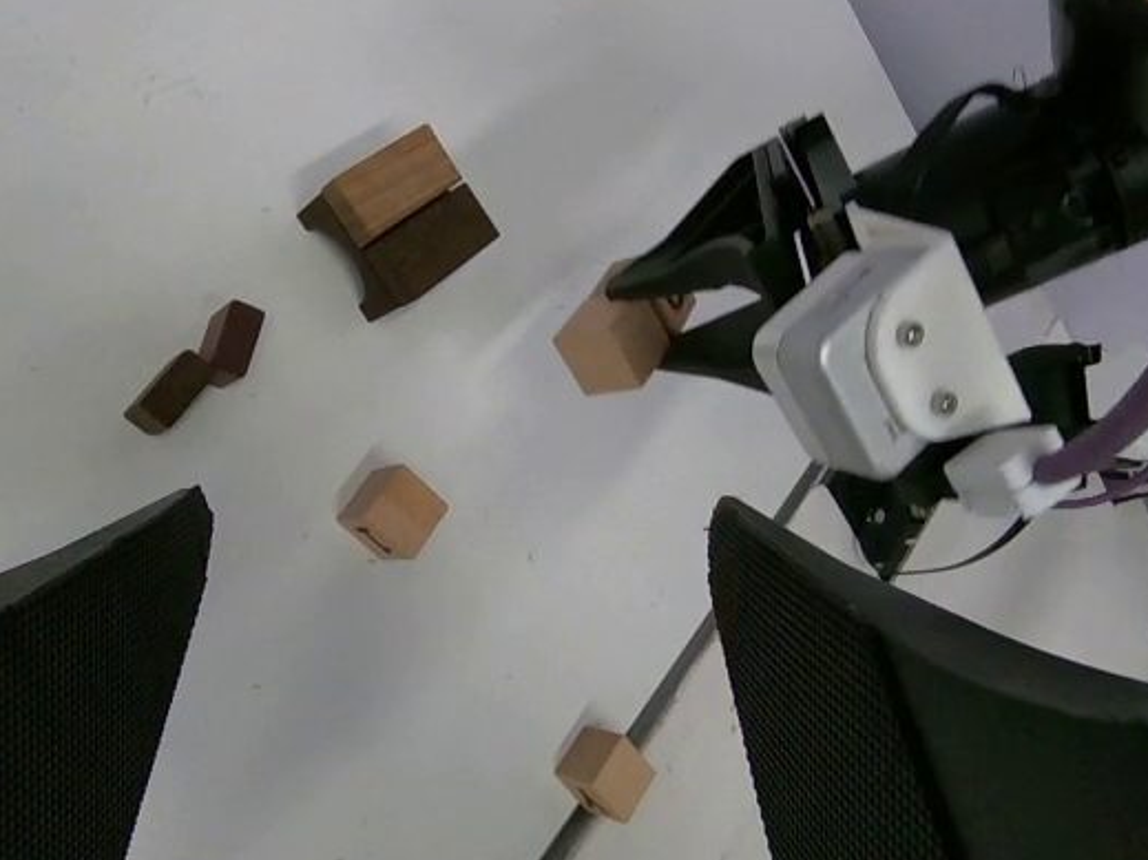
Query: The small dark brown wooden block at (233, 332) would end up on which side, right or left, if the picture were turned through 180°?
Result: right
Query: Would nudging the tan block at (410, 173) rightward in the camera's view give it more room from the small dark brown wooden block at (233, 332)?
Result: yes
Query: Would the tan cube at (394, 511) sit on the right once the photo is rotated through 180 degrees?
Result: yes
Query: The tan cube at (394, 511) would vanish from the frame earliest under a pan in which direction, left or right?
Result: right
